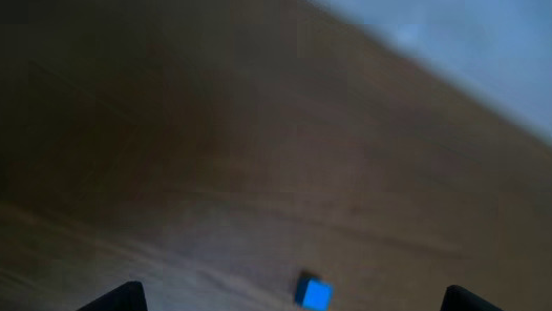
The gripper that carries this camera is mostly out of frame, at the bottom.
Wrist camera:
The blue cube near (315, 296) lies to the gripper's right.
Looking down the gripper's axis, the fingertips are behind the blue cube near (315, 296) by 7.3 in.
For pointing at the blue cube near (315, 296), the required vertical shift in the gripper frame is down.
